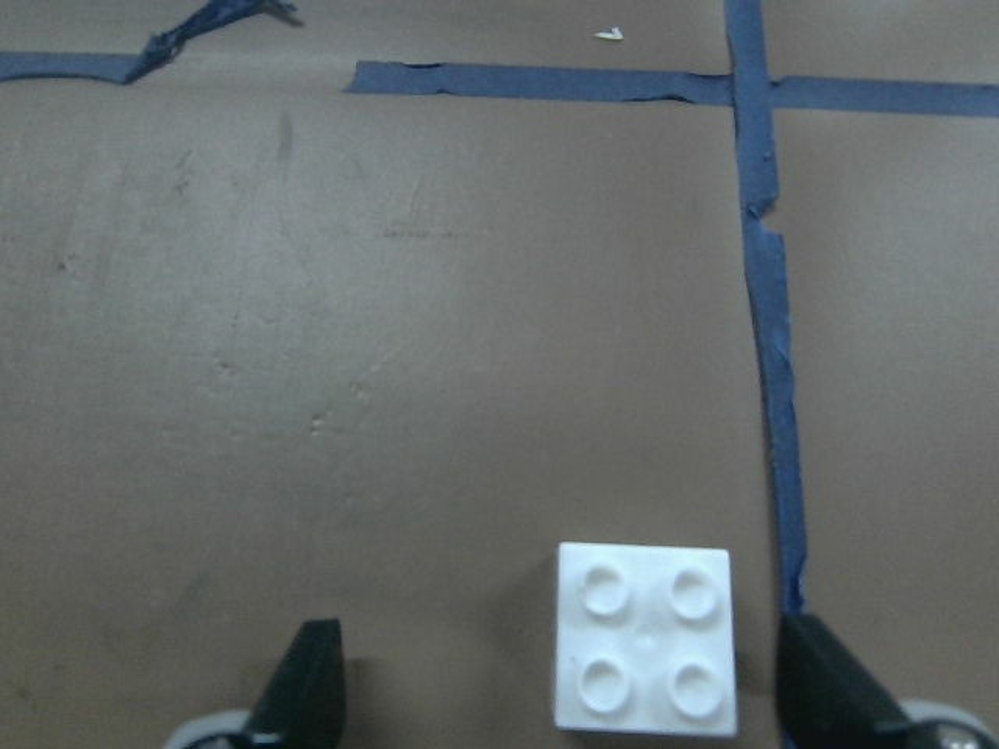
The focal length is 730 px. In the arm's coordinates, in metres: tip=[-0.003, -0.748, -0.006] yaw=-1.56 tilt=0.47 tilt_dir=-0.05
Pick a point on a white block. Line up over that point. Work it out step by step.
White block: pixel (643, 648)
Spot straight below the gripper: (556, 635)
Gap right in the image ≈ 0.013 m
Gap up in the image ≈ -0.002 m
Image right, in the arm's axes = (cos(yaw), sin(yaw)) = (cos(-1.56), sin(-1.56)) = (0.011, -1.000)
Image up, in the arm's axes = (-sin(yaw), cos(yaw)) = (1.000, 0.011)
Move = gap right × image right + gap up × image up = 0.013 × (0.011, -1.000) + (-0.002) × (1.000, 0.011) = (-0.002, -0.013) m
New position = tip + move = (-0.003, -0.748) + (-0.002, -0.013) = (-0.005, -0.761) m
Length of the move = √((-0.002)² + (-0.013)²) = 0.013 m
Lined up already (within 0.02 m)? 0.013 < 0.02, so yes
